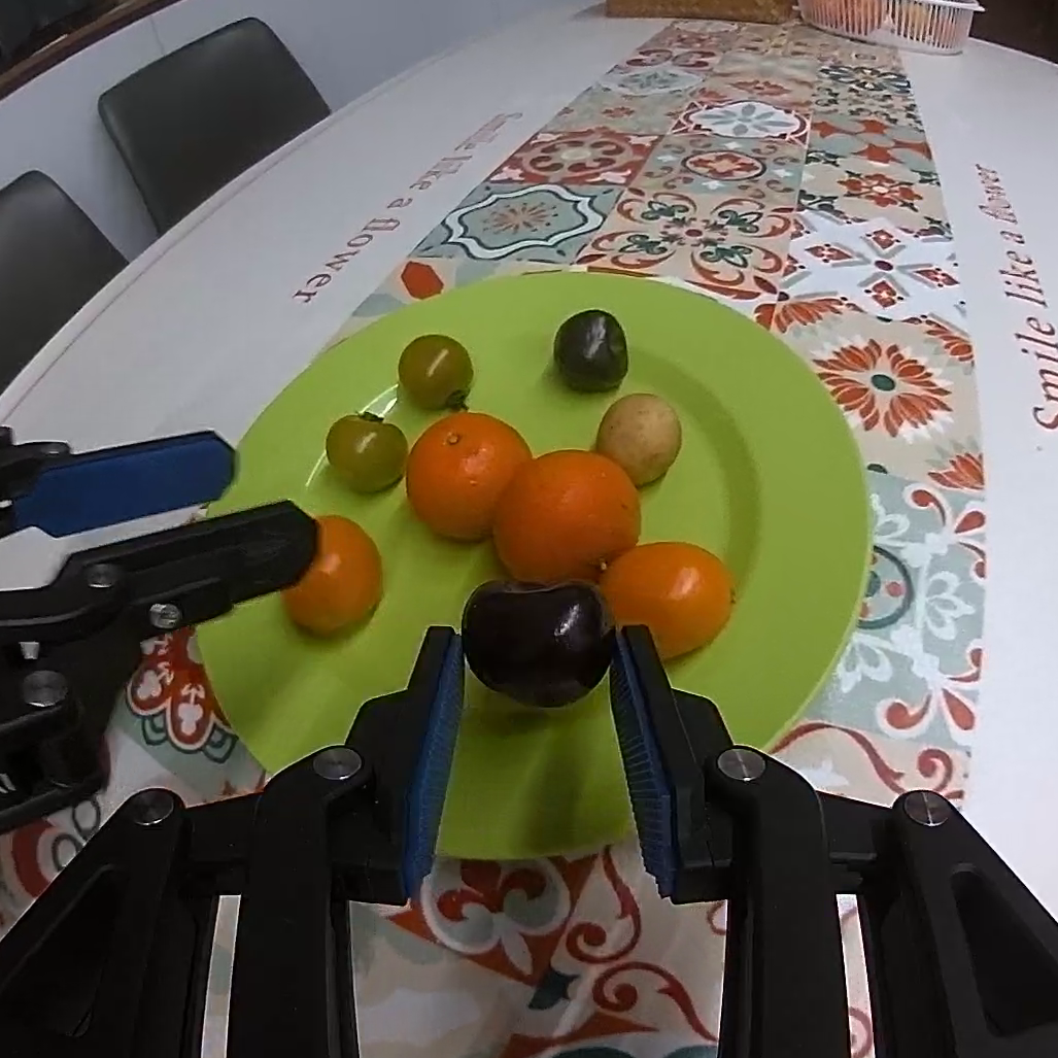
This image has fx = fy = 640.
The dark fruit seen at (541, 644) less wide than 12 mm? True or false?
False
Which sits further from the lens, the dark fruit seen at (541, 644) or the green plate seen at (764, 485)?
The green plate
